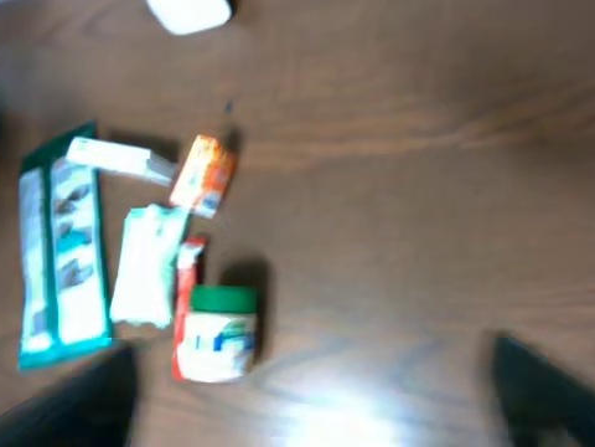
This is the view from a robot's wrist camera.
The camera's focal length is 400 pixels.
Would the point at x=531, y=106 be more than 200 millimetres from the camera in this shot?
[a] Yes
[b] No
a
Would the point at x=164, y=297 be more than 800 millimetres from the camera in this shot?
[a] No
[b] Yes
a
Would the point at x=363, y=220 be more than 600 millimetres from the camera in this shot?
[a] Yes
[b] No
b
